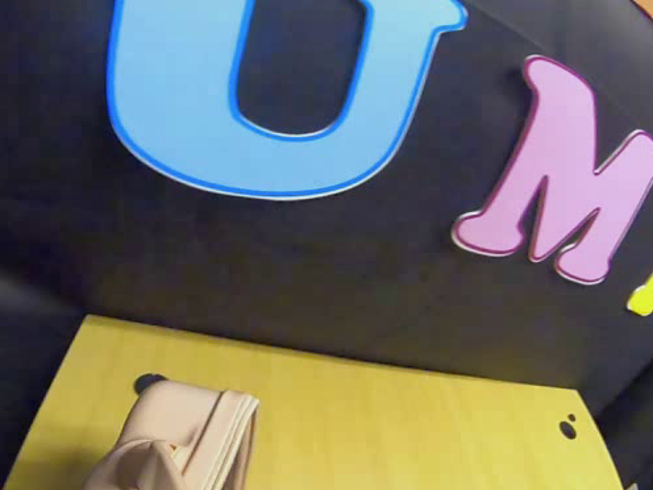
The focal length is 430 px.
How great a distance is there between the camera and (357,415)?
61.8 centimetres

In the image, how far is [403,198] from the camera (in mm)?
471

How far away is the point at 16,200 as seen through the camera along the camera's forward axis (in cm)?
37.6

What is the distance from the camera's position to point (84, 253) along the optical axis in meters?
0.462

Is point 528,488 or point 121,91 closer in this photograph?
point 121,91

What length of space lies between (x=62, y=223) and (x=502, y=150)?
0.507 meters

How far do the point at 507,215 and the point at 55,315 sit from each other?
0.666m

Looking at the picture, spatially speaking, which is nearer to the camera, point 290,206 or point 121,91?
point 121,91

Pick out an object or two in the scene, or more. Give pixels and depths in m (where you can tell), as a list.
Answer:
- wooden table [371, 461]: 0.545 m
- suitcase handle [163, 488]

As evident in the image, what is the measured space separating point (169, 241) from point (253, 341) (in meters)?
0.274

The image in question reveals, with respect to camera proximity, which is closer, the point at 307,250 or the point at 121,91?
the point at 121,91

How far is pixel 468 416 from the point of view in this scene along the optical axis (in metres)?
0.699

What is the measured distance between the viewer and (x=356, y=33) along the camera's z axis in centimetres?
33.9

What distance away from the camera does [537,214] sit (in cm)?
51.0

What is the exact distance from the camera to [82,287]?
516mm

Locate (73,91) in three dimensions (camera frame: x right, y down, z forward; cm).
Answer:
(-20.9, -17.2, 31.6)

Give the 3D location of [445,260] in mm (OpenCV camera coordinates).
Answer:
(157, 16, 545)

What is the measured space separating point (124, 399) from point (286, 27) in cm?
54.9
